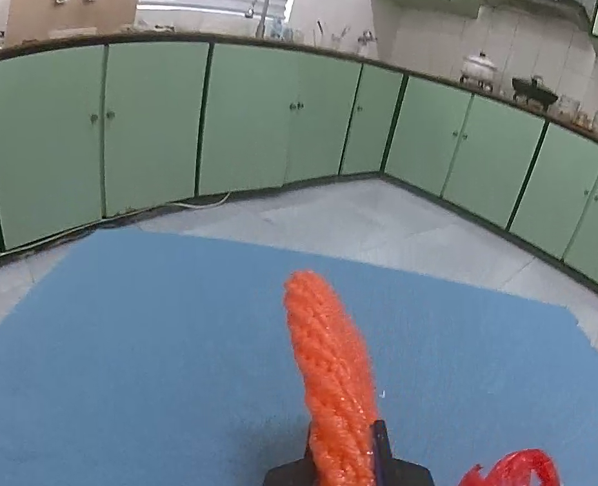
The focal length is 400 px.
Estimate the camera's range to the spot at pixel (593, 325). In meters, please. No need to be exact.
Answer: 1.36 meters
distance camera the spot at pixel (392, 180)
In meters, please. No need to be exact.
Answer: 2.56 meters
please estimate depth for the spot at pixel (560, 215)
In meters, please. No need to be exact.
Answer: 1.77 meters
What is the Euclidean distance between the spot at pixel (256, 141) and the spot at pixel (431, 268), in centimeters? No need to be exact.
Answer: 97 centimeters
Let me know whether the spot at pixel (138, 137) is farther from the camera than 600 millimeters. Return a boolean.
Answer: true
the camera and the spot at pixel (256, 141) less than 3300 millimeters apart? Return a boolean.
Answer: true
